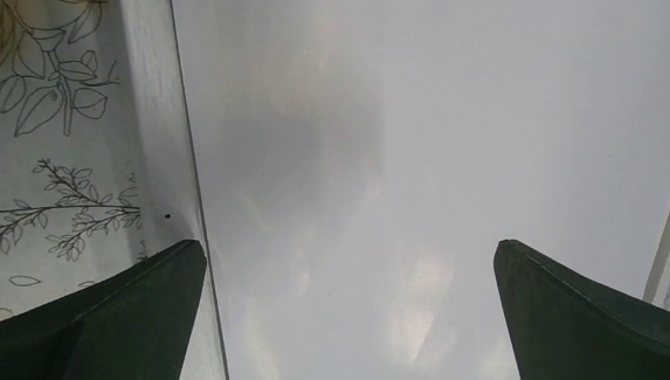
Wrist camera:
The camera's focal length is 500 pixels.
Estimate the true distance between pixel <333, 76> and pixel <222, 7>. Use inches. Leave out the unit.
1.8
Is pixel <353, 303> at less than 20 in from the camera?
yes
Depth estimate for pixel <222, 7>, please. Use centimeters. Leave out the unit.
14.9
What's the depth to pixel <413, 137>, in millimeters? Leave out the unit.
203
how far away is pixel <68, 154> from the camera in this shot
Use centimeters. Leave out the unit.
15.4
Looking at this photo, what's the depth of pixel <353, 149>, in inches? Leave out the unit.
7.5
